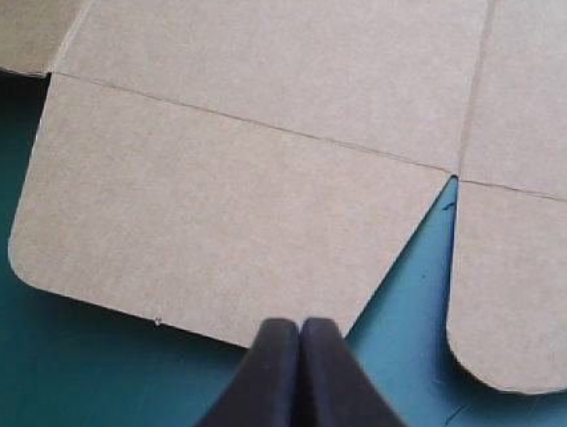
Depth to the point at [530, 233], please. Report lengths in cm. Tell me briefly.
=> Depth: 24.4 cm.
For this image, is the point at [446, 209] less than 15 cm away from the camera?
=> nope
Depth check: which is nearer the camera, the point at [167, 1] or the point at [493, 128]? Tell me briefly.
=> That would be the point at [493, 128].
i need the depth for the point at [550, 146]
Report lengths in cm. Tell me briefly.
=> Roughly 26.0 cm from the viewpoint.
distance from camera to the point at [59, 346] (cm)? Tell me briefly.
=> Estimated at 25.2 cm.
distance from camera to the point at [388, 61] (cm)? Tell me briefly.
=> The camera is 28.6 cm from the point at [388, 61].
